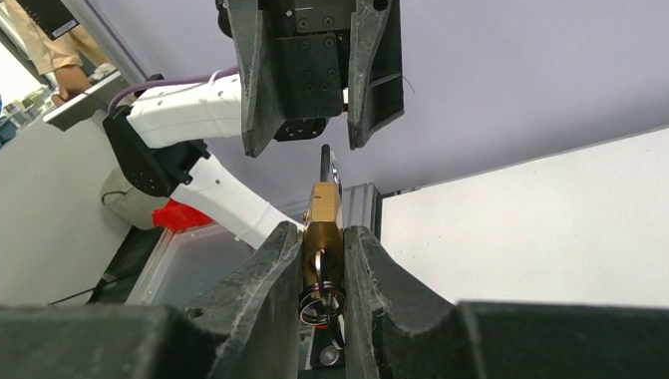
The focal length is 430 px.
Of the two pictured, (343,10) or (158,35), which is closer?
(343,10)

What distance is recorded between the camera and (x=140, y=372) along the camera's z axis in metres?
0.031

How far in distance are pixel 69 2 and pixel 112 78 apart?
0.942ft

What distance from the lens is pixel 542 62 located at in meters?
0.678

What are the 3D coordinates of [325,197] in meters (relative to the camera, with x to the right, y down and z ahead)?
(-0.003, 0.003, 0.141)

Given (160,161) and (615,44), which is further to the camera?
(615,44)

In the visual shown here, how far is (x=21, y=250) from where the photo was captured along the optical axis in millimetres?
2173

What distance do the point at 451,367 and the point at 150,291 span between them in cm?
105.1

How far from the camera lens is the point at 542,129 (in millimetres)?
759

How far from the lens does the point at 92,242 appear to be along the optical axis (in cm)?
257.3

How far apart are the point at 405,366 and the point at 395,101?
21.9 centimetres

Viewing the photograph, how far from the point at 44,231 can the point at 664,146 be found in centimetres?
268.1

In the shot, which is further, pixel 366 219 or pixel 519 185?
pixel 366 219

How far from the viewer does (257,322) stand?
0.209 ft

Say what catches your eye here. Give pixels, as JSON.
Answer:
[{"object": "wire ring", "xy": [316, 303]}]

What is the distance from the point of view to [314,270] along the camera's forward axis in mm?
127

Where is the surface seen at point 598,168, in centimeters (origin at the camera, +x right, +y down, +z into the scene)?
(42.2, -3.4, 68.3)

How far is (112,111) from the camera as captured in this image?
1.540ft
